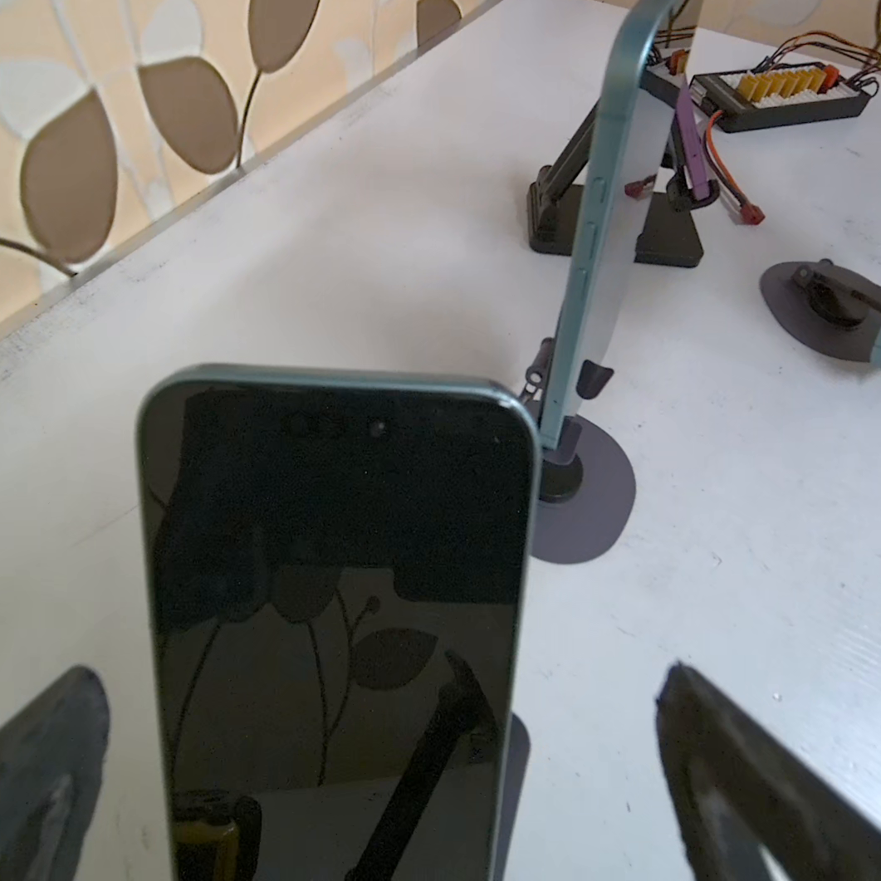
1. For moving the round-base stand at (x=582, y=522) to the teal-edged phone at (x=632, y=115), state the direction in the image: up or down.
up
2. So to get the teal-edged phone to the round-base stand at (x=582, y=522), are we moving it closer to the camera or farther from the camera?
farther
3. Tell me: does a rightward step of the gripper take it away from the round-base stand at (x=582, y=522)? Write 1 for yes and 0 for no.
0
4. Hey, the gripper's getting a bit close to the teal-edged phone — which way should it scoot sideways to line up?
right
